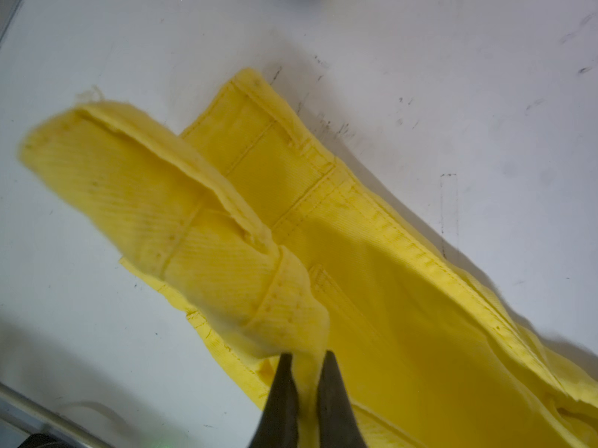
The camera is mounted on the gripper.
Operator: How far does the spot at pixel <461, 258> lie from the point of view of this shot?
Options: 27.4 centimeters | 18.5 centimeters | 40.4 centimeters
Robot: 18.5 centimeters
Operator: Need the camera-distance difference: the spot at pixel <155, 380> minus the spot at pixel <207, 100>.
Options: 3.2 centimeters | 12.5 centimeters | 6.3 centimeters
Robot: 3.2 centimeters
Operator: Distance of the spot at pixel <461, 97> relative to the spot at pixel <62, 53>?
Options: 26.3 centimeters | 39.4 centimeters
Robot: 26.3 centimeters
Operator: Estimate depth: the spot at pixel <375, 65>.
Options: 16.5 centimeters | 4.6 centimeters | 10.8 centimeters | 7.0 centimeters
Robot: 16.5 centimeters
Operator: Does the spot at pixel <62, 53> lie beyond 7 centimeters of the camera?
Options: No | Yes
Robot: Yes
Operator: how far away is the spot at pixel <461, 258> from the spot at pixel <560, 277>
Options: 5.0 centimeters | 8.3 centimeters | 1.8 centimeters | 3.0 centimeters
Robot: 8.3 centimeters
